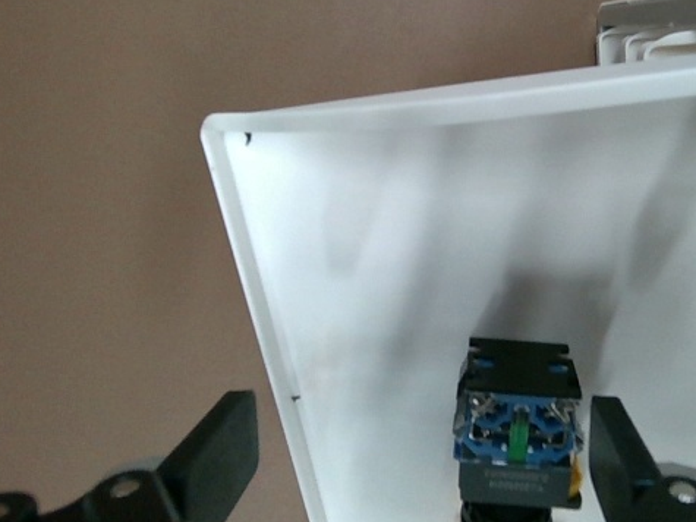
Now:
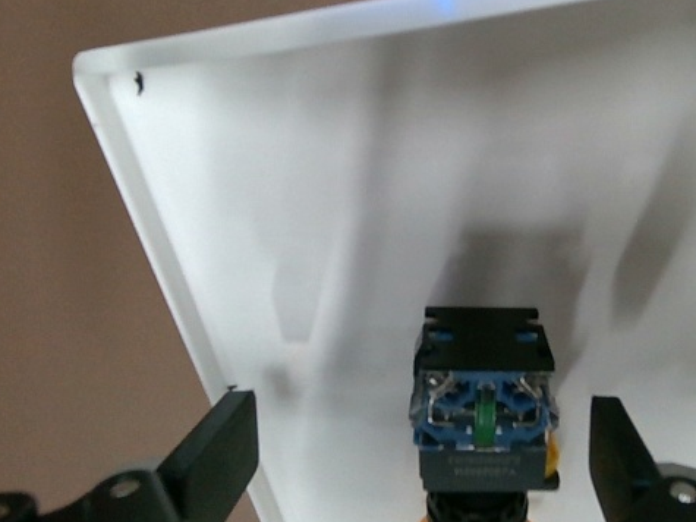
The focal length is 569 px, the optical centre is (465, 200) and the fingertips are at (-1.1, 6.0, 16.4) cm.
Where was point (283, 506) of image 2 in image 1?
[329, 511]
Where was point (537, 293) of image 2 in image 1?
[568, 331]
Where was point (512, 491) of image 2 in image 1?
[538, 507]
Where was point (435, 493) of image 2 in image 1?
[470, 503]
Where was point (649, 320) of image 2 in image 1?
[670, 355]
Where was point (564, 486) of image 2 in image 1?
[585, 505]
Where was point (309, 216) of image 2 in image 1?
[380, 252]
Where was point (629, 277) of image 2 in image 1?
[653, 323]
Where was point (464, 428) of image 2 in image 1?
[500, 445]
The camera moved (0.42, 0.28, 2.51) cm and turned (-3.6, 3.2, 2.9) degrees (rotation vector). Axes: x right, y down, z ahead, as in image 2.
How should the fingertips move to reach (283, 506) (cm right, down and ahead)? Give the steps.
Same point in image 1: (329, 511)
Lens distortion: small
Without the rotation = (329, 511) rotated by (3.6, -3.2, -2.9) degrees = (315, 477)
Disparity in x = 315 − 283 = 32 px
Pixels from centre = 315 − 465 = -150 px
Depth = (focal length × move right − pixels from centre × move ahead) / disparity = (569 × 0.42 − (-150) × 2.51) / 32 = (238.98 − (-376.5)) / 32 = 615.48 / 32 = 19.2 cm
Right of the camera ≈ -6.2 cm
Down from the camera ≈ 10.5 cm
Offset = (right, down, depth) − fingertips = (-6.2, 10.5, 19.2) − (-1.1, 6.0, 16.4) = (-5.1, 4.5, 2.8) cm
Is that point where the fingertips would close? no
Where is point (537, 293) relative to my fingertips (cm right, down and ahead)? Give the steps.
Same point in image 1: (568, 331)
Lens distortion: small
Without the rotation = (568, 331) rotated by (3.6, -3.2, -2.9) degrees = (540, 288)
Disparity in y = 288 − 293 = -5 px, too small to triangulate
Estimated depth ≈ 15.8 cm
Right of the camera = (x − centre x) × depth / focal length = (537 − 465) × 15.8 / 569 = 2.0 cm
Down from the camera = (y − centre y) × depth / focal length = (293 − 200) × 15.8 / 569 = 2.6 cm
Offset = (right, down, depth) − fingertips = (2.0, 2.6, 15.8) − (-1.1, 6.0, 16.4) = (3.1, -3.4, -0.6) cm
Is that point where the fingertips would close? no
